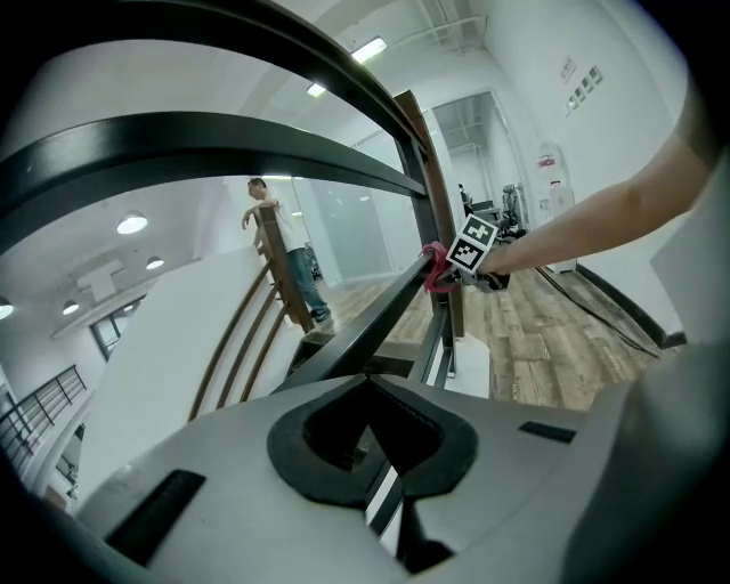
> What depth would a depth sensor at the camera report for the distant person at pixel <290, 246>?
about 5.5 feet
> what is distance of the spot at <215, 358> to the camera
about 3.4 feet
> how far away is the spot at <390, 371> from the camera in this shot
about 3.6 feet
